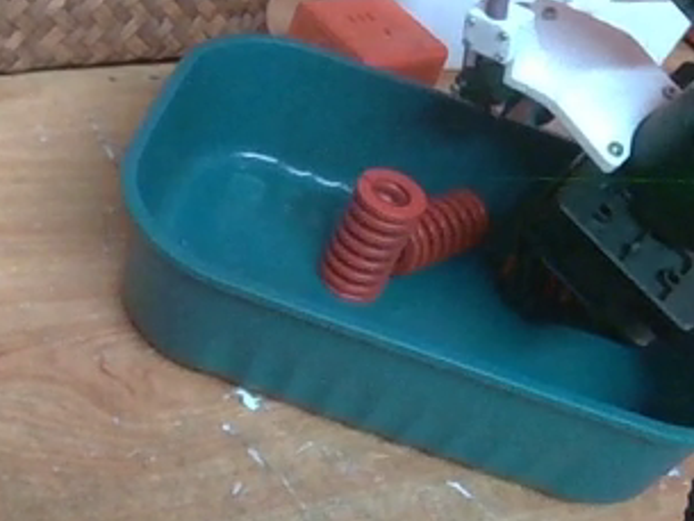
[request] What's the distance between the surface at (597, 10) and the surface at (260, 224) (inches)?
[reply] Approx. 11.7 in
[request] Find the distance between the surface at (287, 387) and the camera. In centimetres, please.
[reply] Approx. 32.6 cm
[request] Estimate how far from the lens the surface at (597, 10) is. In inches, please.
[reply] Approx. 22.6 in
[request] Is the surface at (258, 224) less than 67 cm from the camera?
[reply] Yes
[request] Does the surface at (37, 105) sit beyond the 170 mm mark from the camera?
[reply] Yes
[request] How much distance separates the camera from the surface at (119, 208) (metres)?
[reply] Approx. 0.385 m
